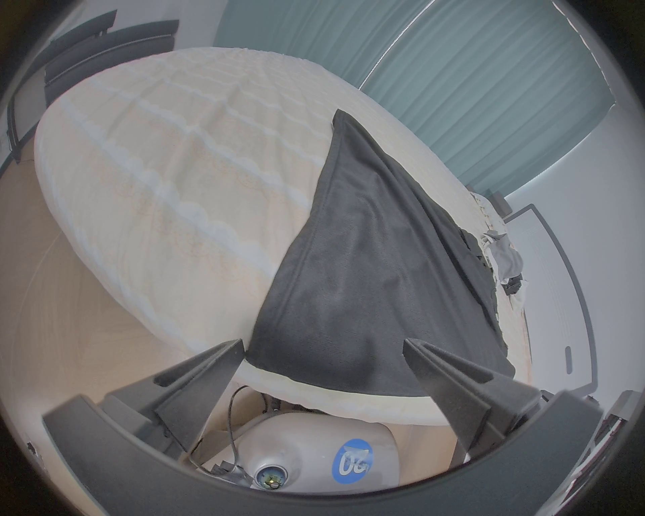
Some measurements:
<question>hey which is further back, the spot at (337,388) or the spot at (278,143)</question>
<answer>spot at (278,143)</answer>
<question>hey which is further back, the spot at (360,304) or the spot at (166,256)</question>
<answer>spot at (360,304)</answer>
<question>hey which is further back, the spot at (414,276) or the spot at (215,361)</question>
<answer>spot at (414,276)</answer>
<question>does the camera sit more than 7 cm from the spot at (310,362)
Yes or no?</question>
<answer>Yes</answer>
<question>How far off is the spot at (166,256) from the spot at (278,143) (centimeters)? Just the number.</question>
<answer>17.6</answer>
